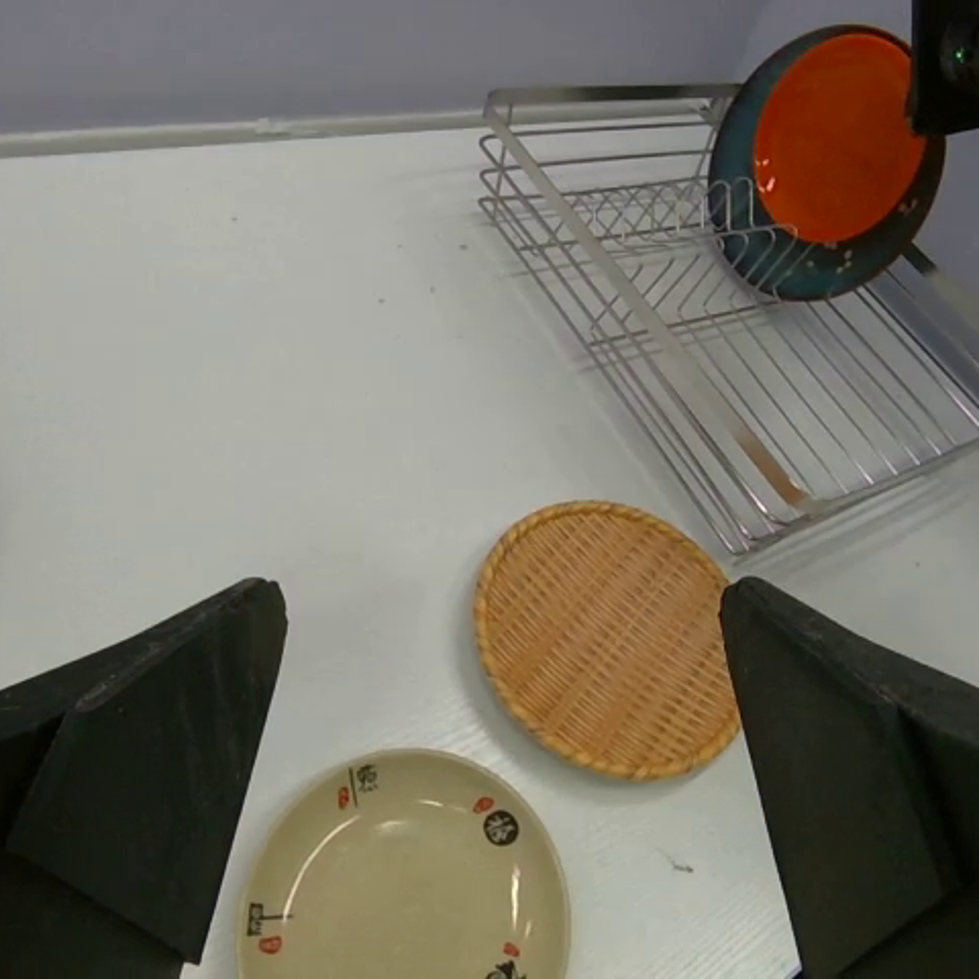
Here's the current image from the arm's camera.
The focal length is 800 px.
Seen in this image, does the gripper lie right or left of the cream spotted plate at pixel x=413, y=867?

right

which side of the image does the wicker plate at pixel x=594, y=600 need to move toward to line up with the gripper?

left

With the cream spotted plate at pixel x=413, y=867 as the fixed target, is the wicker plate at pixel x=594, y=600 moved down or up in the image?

down

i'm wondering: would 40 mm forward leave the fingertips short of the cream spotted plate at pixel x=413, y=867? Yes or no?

No.

